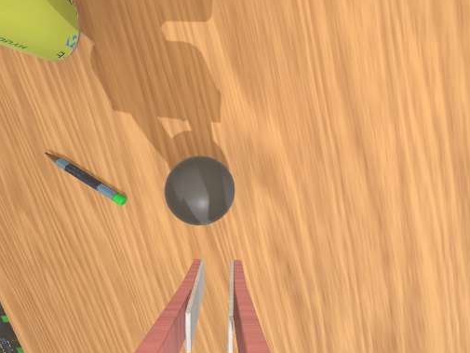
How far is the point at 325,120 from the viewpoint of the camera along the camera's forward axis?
0.162 metres

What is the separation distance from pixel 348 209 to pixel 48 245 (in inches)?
13.65

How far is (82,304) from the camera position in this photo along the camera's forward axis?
0.851 ft

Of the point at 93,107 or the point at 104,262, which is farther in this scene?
the point at 104,262

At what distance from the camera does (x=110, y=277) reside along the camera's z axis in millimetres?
240

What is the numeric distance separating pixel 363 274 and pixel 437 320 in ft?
0.244

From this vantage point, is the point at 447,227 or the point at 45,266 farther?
the point at 45,266

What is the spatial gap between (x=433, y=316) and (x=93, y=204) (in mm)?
352

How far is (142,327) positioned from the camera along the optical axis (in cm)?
24.6

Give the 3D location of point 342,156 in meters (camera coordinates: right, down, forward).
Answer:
(0.090, -0.016, 0.165)

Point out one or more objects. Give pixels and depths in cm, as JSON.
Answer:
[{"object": "pencil", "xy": [87, 180], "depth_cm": 20.8}, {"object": "ball", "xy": [199, 190], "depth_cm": 13.6}]

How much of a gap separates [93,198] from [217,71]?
191mm

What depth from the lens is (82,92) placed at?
0.200 meters

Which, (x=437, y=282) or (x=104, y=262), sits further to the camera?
(x=104, y=262)

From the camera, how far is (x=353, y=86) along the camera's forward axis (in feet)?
0.502

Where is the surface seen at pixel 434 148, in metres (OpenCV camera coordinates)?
(0.154, -0.021, 0.151)

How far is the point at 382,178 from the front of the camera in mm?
162

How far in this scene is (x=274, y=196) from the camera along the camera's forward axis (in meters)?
0.182
